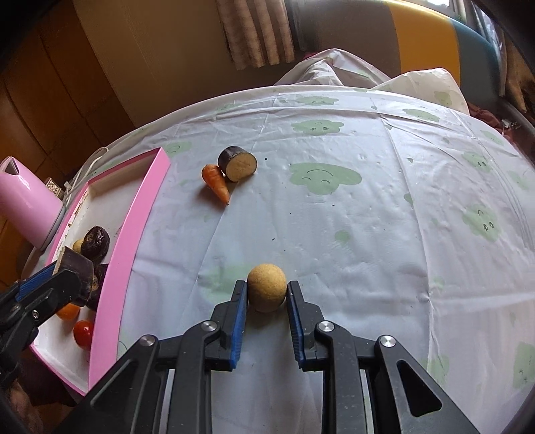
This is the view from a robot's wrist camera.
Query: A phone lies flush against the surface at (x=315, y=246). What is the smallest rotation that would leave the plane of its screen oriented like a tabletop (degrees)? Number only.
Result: 0
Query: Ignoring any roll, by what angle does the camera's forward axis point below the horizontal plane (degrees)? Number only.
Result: 50
